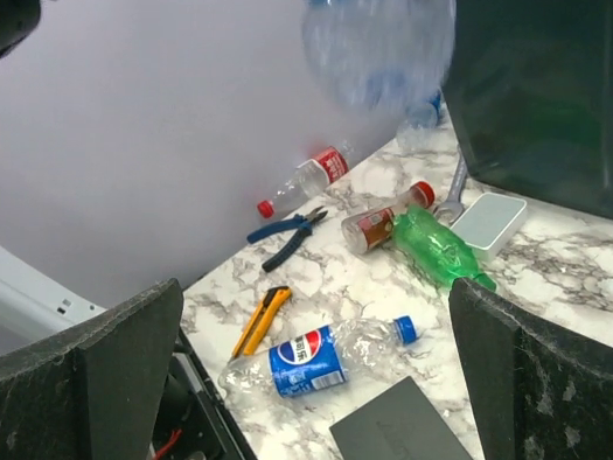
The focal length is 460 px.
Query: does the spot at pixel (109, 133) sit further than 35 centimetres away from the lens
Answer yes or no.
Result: yes
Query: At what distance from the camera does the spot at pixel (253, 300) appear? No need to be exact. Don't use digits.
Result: seventy centimetres
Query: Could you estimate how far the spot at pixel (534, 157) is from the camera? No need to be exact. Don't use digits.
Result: fifty-six centimetres
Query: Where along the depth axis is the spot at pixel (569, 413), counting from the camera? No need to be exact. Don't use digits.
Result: seven centimetres
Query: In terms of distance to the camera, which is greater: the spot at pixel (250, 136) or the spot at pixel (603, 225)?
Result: the spot at pixel (250, 136)
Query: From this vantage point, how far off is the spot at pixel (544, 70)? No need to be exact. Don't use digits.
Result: forty-seven centimetres
